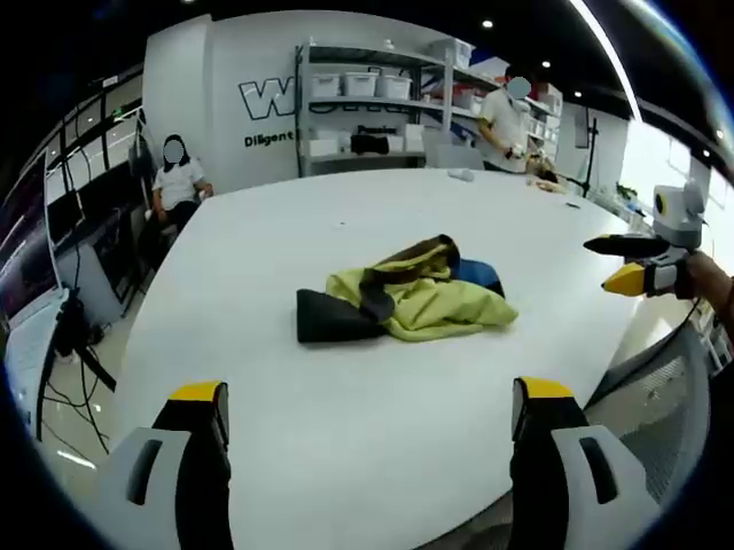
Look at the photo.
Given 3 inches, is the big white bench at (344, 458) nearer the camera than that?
Nope.
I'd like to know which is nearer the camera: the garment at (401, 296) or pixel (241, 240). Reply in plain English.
The garment at (401, 296) is nearer.
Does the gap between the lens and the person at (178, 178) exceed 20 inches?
Yep.
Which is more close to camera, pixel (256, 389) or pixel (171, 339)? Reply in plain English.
Pixel (256, 389) is the nearer one.
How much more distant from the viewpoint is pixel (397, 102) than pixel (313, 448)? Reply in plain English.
Pixel (397, 102) sits 65.9 inches further back.
